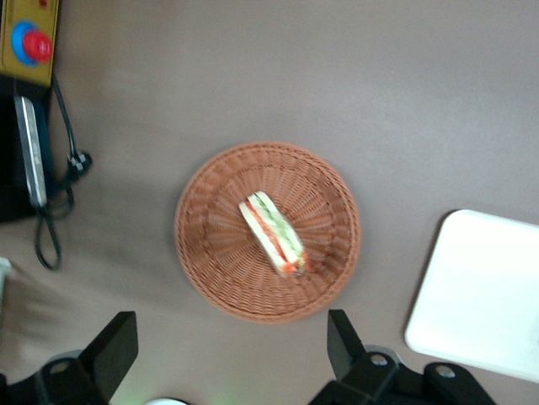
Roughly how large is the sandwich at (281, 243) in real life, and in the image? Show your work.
Physical size ≈ 16.1 cm
Edge pixels: (251, 194), (299, 273)
Apparent size = √((299 − 251)² + (273 − 194)²) = 92 px
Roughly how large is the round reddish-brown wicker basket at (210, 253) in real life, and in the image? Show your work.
Physical size ≈ 29.2 cm
Edge pixels: (175, 232), (360, 232)
Apparent size = 360 − 175 = 185 px
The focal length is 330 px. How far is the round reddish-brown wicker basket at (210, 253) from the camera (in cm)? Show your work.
Distance = focal length × physical size ÷ apparent size = 330 × 29.2 ÷ 185 = 52.1 cm
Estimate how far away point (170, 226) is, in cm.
58.1
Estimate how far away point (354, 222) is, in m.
0.505
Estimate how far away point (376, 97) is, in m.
0.525
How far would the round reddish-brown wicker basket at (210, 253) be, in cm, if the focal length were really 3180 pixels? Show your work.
Distance = focal length × physical size ÷ apparent size = 3180 × 29.2 ÷ 185 = 501.9 cm
